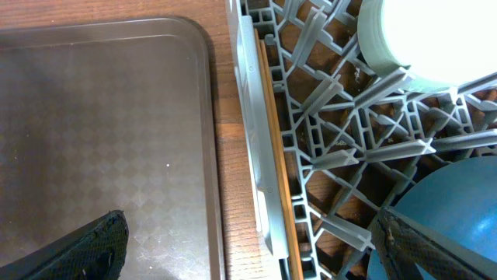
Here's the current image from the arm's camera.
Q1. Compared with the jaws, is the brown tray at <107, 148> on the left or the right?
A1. left

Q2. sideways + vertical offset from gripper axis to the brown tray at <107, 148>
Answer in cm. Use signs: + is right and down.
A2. (-14.3, 4.5)

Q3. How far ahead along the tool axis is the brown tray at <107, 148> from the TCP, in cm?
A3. 15.6

